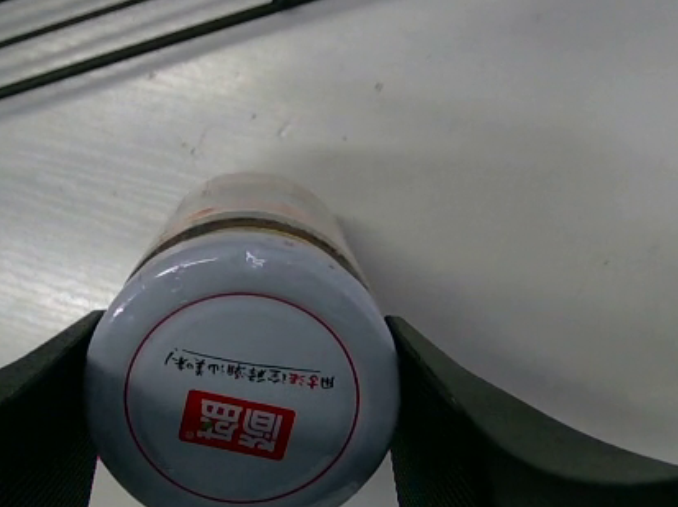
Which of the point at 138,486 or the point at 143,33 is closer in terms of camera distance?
the point at 138,486

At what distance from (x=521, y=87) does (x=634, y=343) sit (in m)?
0.106

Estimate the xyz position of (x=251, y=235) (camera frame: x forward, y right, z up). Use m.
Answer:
(0.116, -0.016, 0.003)

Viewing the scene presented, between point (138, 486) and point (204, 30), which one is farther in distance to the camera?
point (204, 30)

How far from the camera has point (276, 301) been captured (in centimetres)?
11.3

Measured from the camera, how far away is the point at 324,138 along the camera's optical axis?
246 millimetres

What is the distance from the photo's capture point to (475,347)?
0.255m

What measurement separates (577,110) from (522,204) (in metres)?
0.040

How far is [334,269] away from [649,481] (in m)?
0.075

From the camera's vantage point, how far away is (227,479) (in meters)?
0.120

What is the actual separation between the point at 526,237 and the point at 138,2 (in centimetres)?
17.3

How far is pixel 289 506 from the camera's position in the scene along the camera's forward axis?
0.123 metres

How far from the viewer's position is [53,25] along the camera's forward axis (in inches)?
9.32

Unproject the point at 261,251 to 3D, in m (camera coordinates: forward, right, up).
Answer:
(0.113, -0.014, 0.000)

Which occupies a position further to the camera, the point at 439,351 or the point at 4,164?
the point at 4,164

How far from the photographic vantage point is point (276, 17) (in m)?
0.242

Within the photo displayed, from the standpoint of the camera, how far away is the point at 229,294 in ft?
0.368

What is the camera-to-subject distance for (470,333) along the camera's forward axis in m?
0.254

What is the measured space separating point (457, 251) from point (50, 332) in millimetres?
164

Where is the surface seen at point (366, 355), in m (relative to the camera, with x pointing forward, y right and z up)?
(0.118, 0.005, -0.018)

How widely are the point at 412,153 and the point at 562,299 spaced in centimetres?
8.0
